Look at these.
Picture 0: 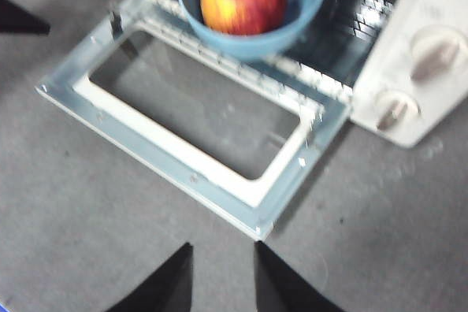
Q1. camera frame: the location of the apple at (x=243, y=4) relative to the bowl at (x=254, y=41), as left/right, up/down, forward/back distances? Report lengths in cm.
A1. left 1.0 / up 3.0 / back 0.3

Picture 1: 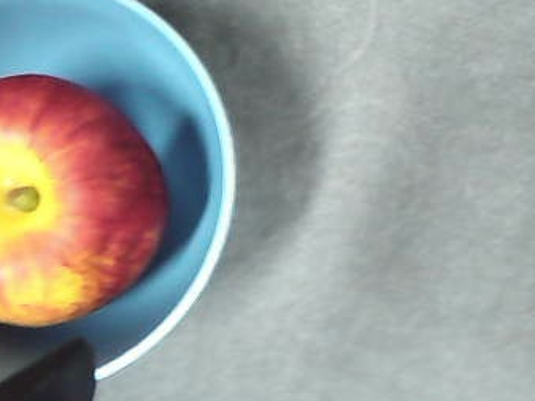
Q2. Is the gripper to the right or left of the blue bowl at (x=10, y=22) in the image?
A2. right

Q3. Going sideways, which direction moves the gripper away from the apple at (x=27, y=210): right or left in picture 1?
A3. right

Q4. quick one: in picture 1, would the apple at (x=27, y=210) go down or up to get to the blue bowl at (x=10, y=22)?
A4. up

